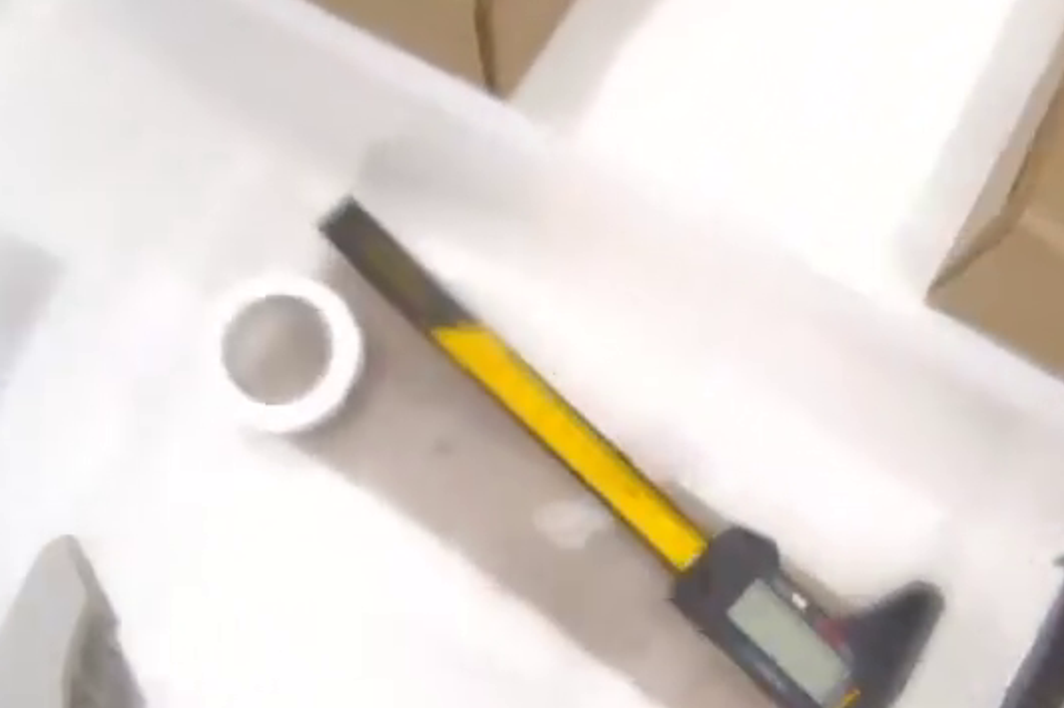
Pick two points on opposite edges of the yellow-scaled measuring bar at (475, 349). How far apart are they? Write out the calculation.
True size ≈ 15.9 cm
Edges: (332, 214), (695, 557)
Apparent size = √((695 − 332)² + (557 − 214)²) = 499 px
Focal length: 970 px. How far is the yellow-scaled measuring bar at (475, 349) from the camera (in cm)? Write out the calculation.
Depth = focal length × true size ÷ apparent size = 970 × 15.9 ÷ 499 = 30.9 cm
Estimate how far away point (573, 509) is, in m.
0.31
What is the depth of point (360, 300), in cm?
31.2
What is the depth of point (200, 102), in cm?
32.1
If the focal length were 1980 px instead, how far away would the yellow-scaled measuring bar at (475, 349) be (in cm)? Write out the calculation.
Depth = focal length × true size ÷ apparent size = 1980 × 15.9 ÷ 499 = 63.1 cm
